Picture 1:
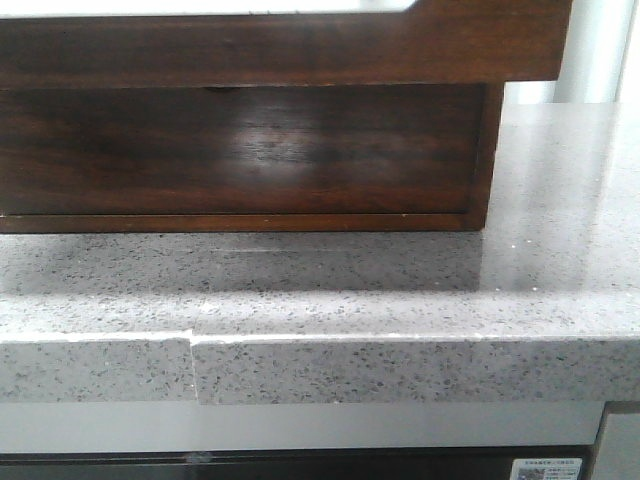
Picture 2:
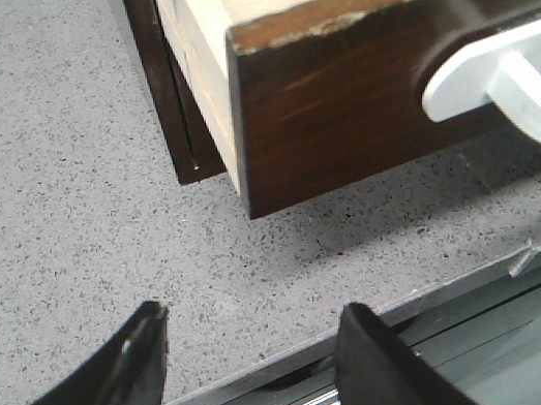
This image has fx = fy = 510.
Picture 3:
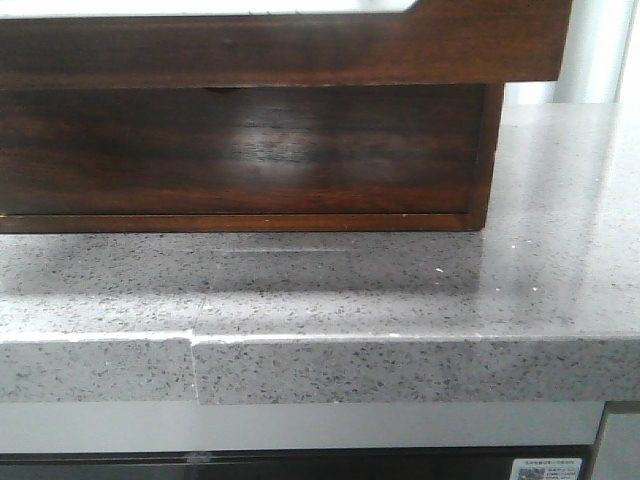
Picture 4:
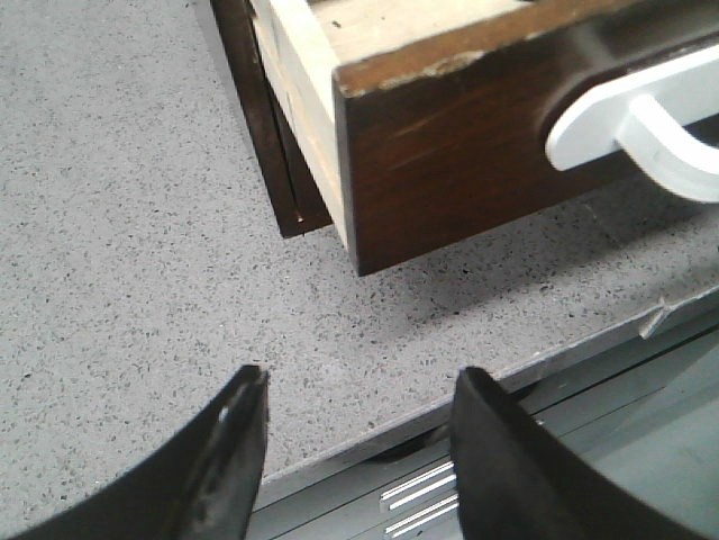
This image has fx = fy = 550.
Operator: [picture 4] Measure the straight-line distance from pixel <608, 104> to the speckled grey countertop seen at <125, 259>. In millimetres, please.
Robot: 276 mm
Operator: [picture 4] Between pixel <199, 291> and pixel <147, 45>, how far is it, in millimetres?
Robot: 231 mm
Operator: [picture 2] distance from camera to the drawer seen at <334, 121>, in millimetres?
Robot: 141 mm
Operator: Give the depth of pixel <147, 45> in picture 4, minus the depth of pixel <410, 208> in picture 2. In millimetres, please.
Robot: 123 mm
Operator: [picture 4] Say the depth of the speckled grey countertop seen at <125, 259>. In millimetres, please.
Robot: 325 mm
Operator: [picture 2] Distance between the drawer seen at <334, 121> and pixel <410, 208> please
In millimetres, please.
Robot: 183 mm
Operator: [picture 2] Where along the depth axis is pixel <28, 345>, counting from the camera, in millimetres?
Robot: 272 mm
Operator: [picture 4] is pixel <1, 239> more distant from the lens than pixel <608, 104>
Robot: yes
